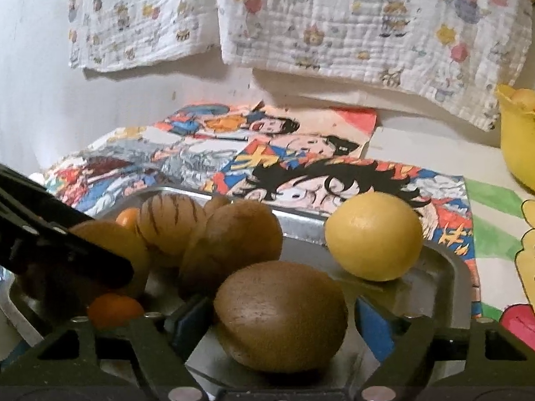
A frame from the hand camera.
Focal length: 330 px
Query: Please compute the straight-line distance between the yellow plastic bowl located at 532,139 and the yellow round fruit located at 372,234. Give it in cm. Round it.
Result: 23
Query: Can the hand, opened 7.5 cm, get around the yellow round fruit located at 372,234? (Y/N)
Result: Y.
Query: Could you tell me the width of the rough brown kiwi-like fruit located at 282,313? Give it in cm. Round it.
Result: 5
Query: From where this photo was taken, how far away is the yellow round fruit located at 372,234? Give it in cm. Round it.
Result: 18
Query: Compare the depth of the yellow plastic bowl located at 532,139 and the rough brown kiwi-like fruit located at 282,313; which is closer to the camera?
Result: rough brown kiwi-like fruit
